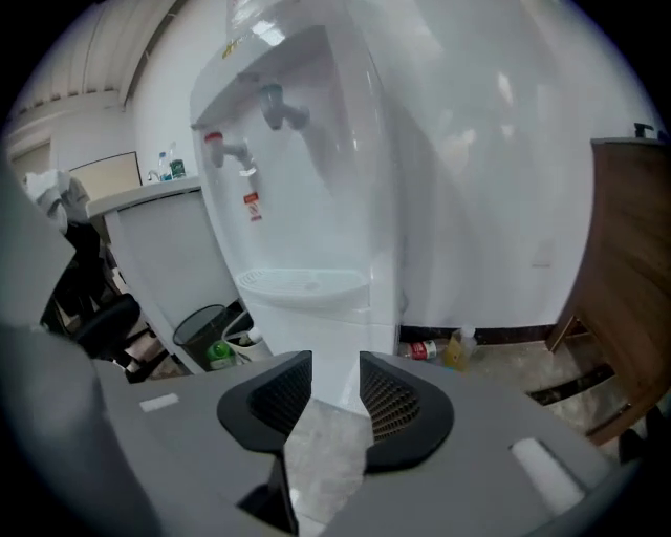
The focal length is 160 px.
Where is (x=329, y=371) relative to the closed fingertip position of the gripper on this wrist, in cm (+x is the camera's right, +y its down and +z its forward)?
(-0.7, 15.4, 18.6)

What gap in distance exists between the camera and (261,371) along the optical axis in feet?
0.230

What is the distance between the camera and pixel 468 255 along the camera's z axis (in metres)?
0.346

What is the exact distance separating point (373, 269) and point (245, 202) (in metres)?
0.213

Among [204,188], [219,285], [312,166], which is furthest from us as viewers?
[219,285]

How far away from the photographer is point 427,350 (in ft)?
1.510

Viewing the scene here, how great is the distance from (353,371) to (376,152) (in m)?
0.321

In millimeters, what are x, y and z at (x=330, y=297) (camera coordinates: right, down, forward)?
(-6, 29, 172)

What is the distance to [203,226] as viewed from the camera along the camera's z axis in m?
0.552

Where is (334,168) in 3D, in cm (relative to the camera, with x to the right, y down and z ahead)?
(-0.2, -10.4, 14.4)

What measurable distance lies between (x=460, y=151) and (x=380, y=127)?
327 mm

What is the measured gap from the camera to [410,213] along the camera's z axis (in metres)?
0.359

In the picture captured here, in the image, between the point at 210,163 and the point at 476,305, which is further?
the point at 476,305

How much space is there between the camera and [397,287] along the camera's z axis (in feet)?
0.522

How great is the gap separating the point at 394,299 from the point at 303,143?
196 millimetres

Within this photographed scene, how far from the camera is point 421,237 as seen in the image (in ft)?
1.228

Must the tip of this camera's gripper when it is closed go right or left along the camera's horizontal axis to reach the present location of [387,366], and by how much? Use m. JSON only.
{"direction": "right", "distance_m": 0.036}

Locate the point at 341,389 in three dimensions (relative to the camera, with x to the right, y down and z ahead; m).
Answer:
(0.011, 0.277, 0.318)

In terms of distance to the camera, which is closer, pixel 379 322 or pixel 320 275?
pixel 379 322

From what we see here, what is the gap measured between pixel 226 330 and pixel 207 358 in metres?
0.198

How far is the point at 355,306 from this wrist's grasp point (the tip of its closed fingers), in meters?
0.080

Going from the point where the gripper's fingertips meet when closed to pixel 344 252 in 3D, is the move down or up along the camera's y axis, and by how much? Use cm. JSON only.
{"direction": "up", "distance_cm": 7.5}

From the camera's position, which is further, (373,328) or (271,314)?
(271,314)

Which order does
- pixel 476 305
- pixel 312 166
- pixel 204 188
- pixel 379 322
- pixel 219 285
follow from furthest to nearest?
pixel 219 285
pixel 476 305
pixel 204 188
pixel 379 322
pixel 312 166

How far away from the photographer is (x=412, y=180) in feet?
1.056

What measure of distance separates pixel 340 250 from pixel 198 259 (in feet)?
2.252

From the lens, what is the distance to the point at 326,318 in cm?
21.6
